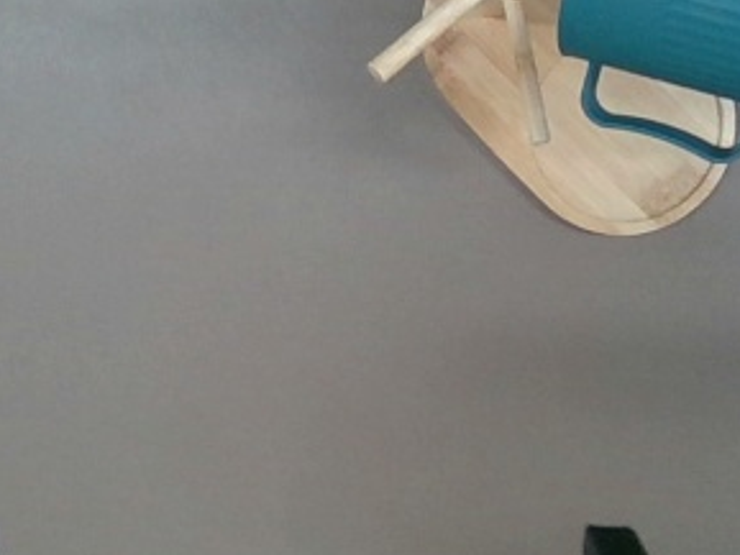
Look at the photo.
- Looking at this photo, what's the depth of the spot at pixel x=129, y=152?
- I'd say 0.640 m.
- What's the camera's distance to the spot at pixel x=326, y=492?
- The depth is 0.675 m.
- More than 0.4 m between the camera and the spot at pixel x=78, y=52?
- yes
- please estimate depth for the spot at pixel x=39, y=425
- The camera is 0.671 m from the spot at pixel x=39, y=425.
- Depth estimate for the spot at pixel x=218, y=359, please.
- 0.661 m, roughly.
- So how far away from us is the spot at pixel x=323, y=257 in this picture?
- Somewhere near 0.649 m.
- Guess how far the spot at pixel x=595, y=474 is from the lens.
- Around 0.669 m.
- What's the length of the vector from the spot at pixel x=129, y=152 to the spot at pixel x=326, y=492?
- The distance is about 0.261 m.
